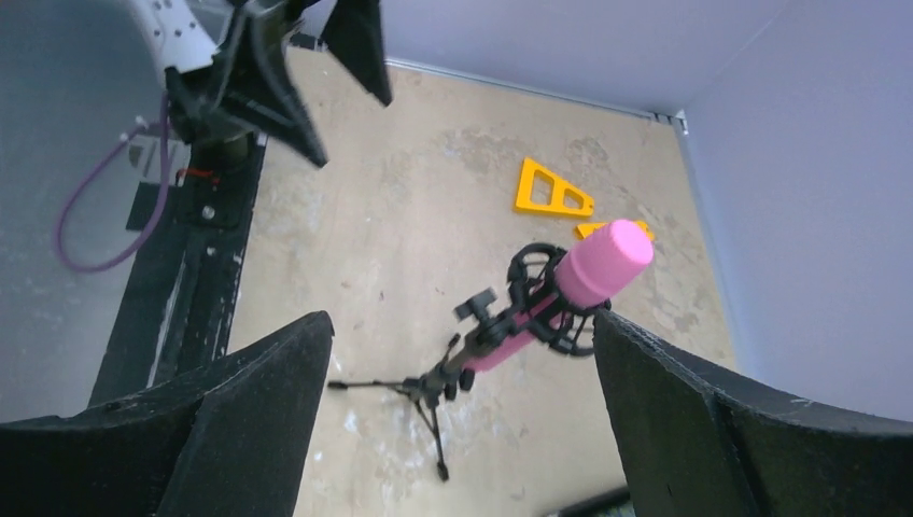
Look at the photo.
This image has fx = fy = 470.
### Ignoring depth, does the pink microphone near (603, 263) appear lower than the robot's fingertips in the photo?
No.

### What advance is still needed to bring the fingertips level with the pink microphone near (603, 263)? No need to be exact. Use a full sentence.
For the fingertips to be even with the pink microphone near (603, 263), the arm must advance 5 inches.

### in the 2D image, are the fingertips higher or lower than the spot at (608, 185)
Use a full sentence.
In the 2D image, the fingertips appear lower than the spot at (608, 185).

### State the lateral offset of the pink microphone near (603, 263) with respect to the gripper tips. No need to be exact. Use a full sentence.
Seen from the wrist camera, the pink microphone near (603, 263) is offset from the fingertips by 4 inches right.

